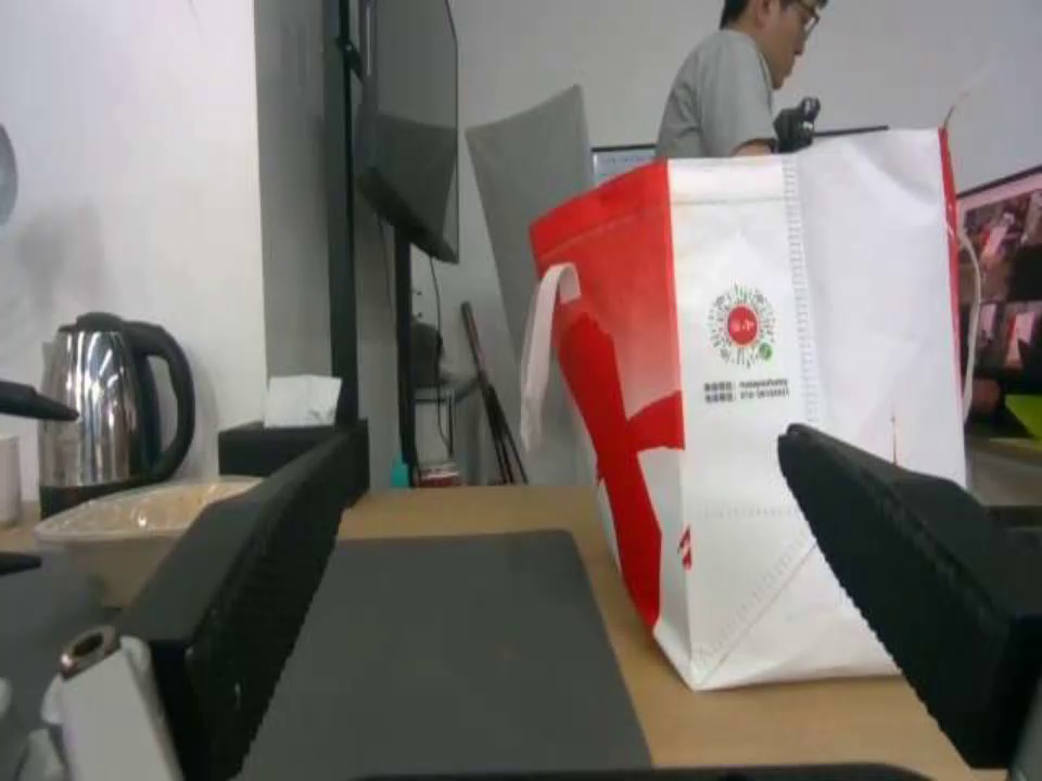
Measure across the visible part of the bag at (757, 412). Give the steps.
Physical span ≈ 33.2 cm
Edges: (521, 427), (959, 401)
Span in the image = √((959 − 521)² + (427 − 401)²) = 439 px
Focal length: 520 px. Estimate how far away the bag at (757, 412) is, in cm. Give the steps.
Depth = focal length × physical span / span in the image = 520 × 33.2 / 439 = 39.3 cm
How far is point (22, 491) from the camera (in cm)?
86.9
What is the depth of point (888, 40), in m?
2.675
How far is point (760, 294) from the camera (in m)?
0.373
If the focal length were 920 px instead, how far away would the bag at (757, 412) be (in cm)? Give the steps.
Depth = focal length × physical span / span in the image = 920 × 33.2 / 439 = 69.6 cm
